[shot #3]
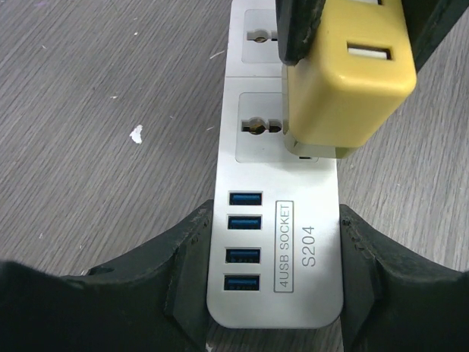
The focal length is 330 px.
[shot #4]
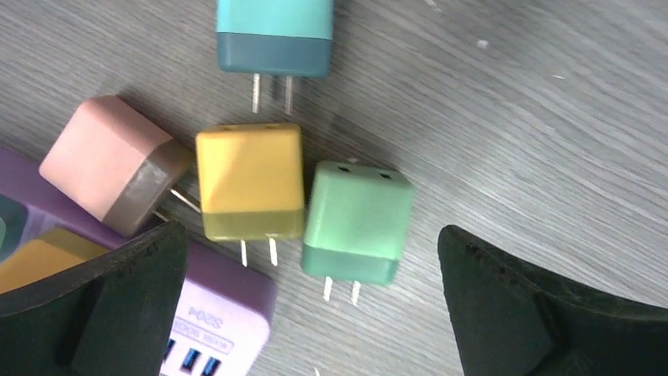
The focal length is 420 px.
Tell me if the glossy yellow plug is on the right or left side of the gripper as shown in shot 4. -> left
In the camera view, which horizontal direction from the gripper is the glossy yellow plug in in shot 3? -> right
